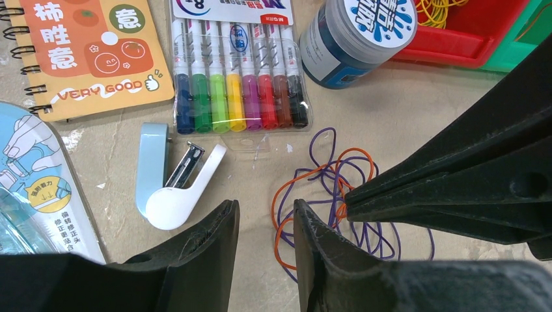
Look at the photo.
Q1. With x growing to the right, is centre_x minus the orange notebook's x greater than zero? Format: JSON
A1. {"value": "yes"}

Q2. Which direction, right or left, would a camera pan that heads away from the orange notebook? Format: JSON
A2. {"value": "right"}

